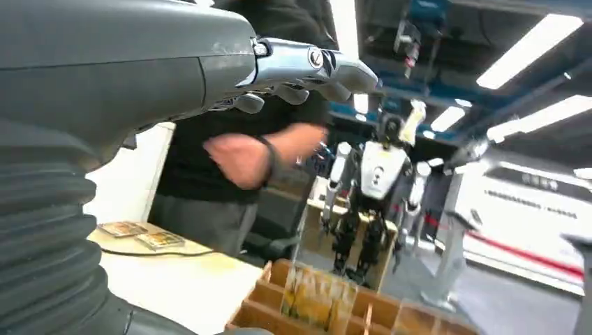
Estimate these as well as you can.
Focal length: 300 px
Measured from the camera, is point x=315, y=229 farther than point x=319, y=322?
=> yes
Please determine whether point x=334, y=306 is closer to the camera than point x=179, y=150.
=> yes
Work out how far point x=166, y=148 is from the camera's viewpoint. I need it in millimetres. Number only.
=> 695
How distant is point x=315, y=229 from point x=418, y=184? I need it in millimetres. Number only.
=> 825
